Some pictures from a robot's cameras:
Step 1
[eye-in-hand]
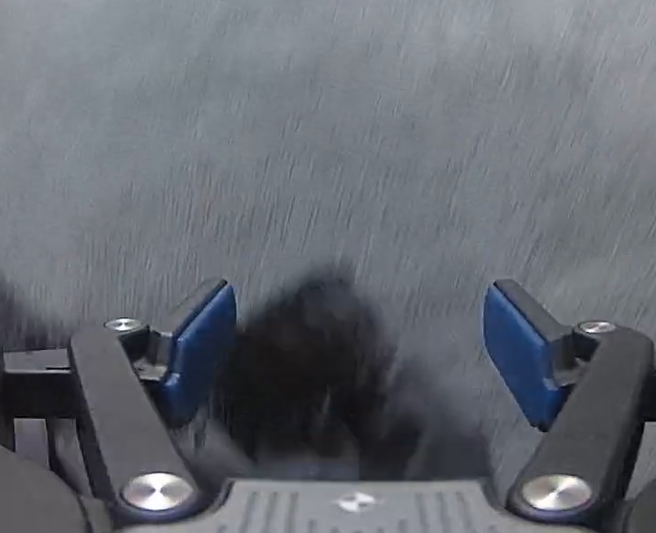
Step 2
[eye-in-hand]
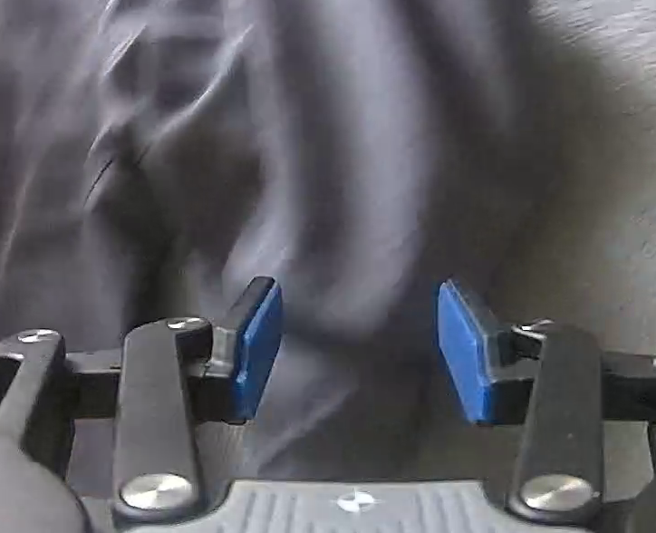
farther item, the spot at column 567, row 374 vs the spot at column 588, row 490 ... The spot at column 567, row 374
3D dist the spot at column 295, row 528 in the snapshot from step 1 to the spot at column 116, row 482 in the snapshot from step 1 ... 2 cm
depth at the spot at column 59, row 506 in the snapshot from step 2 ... 6 cm
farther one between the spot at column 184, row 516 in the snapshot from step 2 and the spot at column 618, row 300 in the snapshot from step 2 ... The spot at column 618, row 300 in the snapshot from step 2
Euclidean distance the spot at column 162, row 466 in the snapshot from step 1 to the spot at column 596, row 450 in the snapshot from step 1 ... 5 cm
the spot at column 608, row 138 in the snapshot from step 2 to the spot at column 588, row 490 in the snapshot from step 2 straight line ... 18 cm
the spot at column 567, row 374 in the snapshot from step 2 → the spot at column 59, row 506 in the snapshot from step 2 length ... 7 cm
